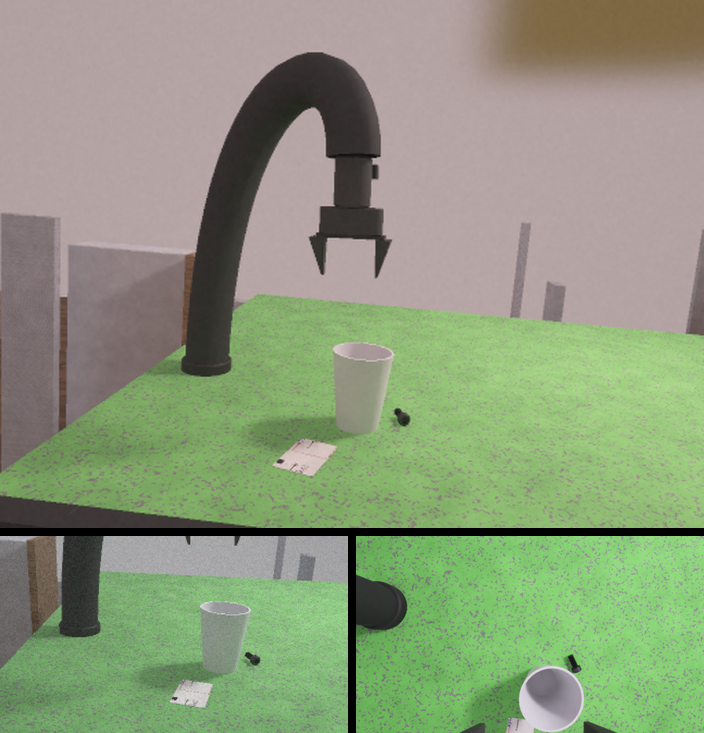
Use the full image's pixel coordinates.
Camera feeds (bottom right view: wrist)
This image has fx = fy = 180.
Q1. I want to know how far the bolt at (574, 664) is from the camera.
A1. 34.9 cm from the camera.

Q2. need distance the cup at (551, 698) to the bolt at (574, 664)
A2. 7.8 cm

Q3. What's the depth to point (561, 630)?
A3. Roughly 36.4 cm from the viewpoint.

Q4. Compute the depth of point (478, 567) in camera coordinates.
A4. About 35.9 cm from the camera.

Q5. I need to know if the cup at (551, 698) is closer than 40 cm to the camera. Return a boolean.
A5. true

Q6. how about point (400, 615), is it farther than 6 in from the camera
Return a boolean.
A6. true

